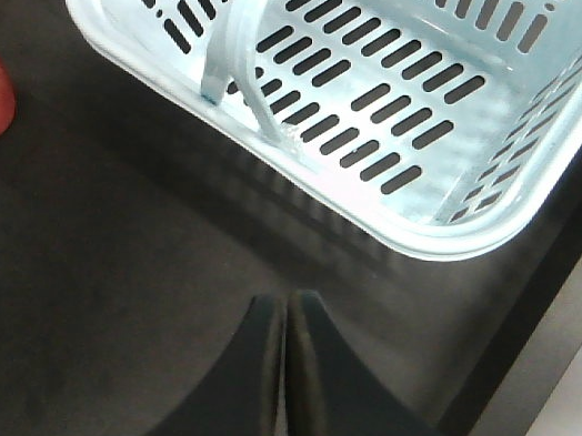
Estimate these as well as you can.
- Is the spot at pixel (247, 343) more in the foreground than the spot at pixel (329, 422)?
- No.
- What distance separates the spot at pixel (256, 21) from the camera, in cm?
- 17.4 cm.
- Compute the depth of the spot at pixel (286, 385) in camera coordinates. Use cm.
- 11.0 cm.
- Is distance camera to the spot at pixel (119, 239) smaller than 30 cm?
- No.
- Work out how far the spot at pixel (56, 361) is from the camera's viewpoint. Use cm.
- 41.0 cm.
